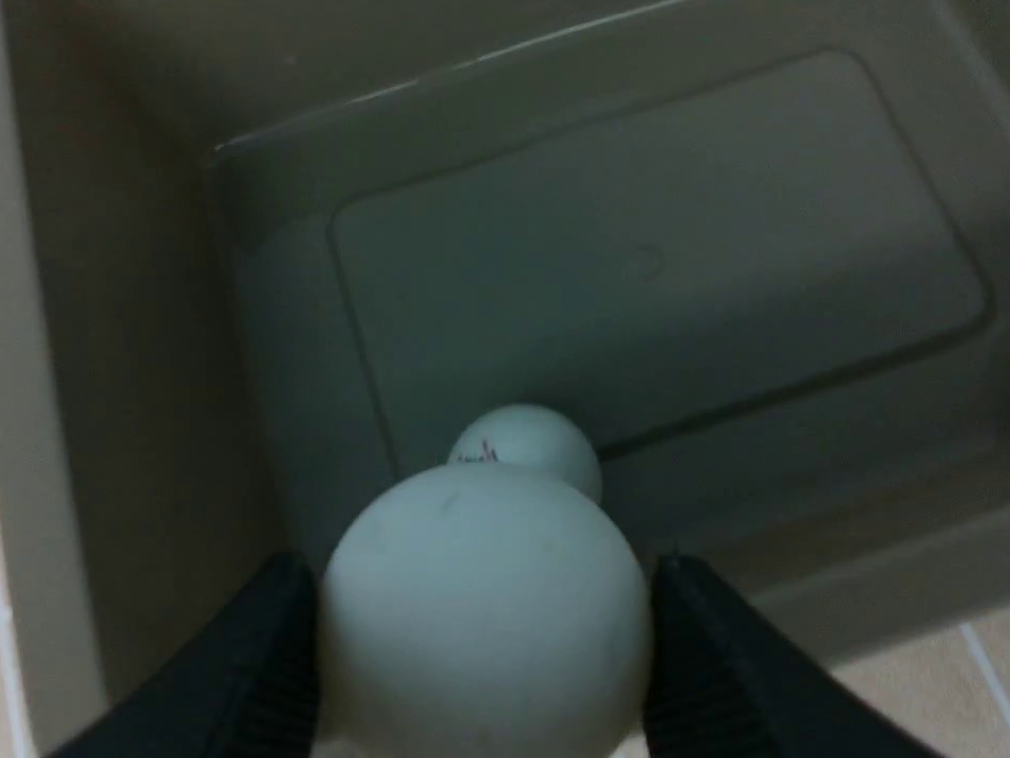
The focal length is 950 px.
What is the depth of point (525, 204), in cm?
29.3
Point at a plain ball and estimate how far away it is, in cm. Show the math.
Position in the image: (486, 624)
Edge pixels: (321, 611), (649, 611)
Size in the image = 649 − 321 = 328 px
True size ≈ 3.7 cm
Depth = focal length × true size ÷ size in the image = 950 × 3.7 ÷ 328 = 10.7 cm
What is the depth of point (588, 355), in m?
0.274
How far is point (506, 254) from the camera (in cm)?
28.8
